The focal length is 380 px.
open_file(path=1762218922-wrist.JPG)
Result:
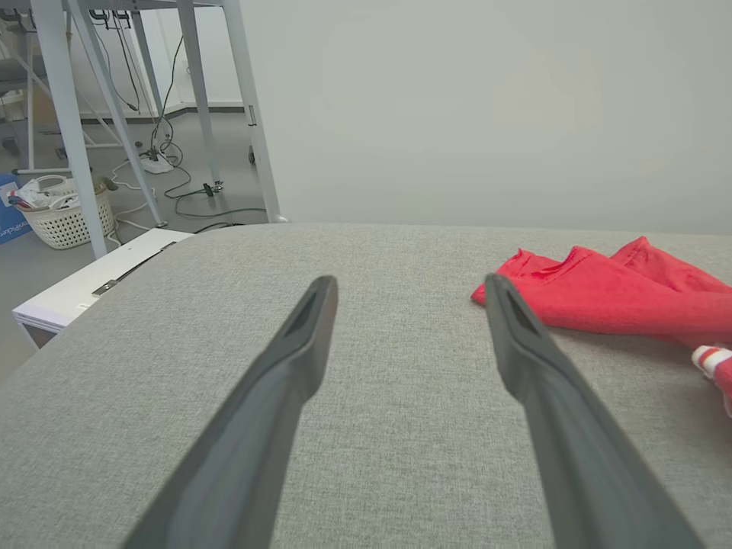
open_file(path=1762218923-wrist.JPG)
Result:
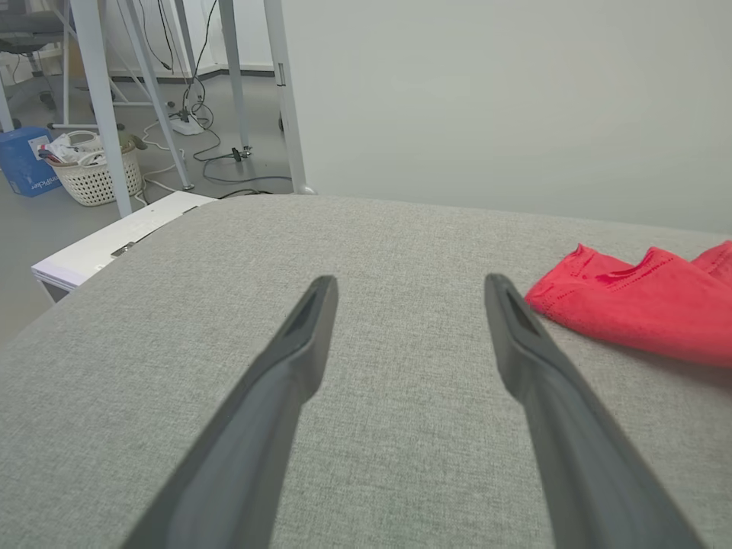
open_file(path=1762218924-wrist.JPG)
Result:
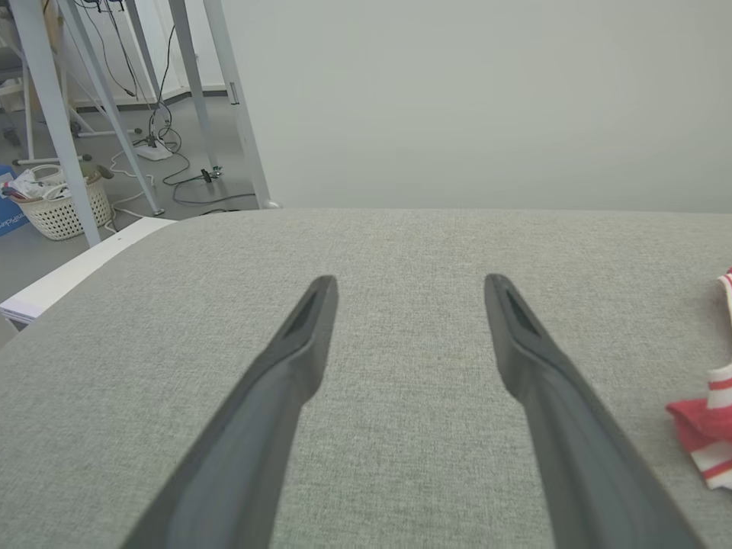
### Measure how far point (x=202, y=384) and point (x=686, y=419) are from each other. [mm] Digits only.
259

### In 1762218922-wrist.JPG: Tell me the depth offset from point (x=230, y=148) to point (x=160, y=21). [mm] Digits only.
404

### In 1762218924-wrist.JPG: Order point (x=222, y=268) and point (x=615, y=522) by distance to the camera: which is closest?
point (x=615, y=522)

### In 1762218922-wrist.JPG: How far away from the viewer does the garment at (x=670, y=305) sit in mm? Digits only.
223

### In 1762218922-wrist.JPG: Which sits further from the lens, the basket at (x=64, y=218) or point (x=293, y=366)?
basket at (x=64, y=218)

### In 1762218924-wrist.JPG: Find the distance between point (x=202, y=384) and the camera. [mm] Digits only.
235

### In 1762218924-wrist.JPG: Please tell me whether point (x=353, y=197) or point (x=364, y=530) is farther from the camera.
point (x=353, y=197)

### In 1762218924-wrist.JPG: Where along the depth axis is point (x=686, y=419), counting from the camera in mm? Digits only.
159

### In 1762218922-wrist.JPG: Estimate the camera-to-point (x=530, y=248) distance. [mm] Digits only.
384

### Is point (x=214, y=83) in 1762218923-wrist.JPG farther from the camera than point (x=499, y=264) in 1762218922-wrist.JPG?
yes

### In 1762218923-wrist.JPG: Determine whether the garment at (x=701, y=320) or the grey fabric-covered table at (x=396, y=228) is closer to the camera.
garment

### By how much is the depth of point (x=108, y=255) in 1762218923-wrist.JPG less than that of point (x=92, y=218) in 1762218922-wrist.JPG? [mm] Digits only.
308

